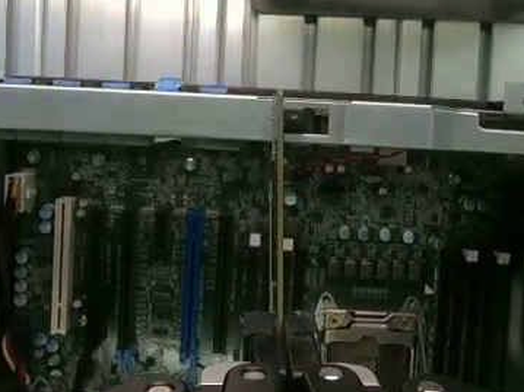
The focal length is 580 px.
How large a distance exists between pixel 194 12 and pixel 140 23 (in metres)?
0.04

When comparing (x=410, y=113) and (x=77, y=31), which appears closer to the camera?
(x=410, y=113)

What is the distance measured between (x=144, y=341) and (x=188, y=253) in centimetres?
6.7

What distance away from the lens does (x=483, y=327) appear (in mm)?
384

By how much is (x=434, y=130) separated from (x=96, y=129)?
0.13 meters

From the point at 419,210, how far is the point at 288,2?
6.35 inches

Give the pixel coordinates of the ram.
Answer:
(280,211)

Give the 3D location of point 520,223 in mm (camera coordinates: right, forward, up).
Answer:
(165, 371, -17)

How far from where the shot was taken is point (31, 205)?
359mm

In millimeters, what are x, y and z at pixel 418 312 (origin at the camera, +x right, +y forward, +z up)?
(102, 382, -76)

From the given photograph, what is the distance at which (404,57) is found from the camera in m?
0.38

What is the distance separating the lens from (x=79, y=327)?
37.4cm

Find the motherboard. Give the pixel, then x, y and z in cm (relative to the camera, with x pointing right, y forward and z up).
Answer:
[192, 241], at (-4.5, 36.9, -2.8)

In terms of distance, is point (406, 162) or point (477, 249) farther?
point (477, 249)

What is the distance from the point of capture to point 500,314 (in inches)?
15.11

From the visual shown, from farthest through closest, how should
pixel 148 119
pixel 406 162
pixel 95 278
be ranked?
pixel 95 278 → pixel 406 162 → pixel 148 119

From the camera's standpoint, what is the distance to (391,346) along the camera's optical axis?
14.98 inches

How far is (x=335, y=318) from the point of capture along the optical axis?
37.7cm

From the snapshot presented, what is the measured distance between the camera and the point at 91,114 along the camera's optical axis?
21.4cm
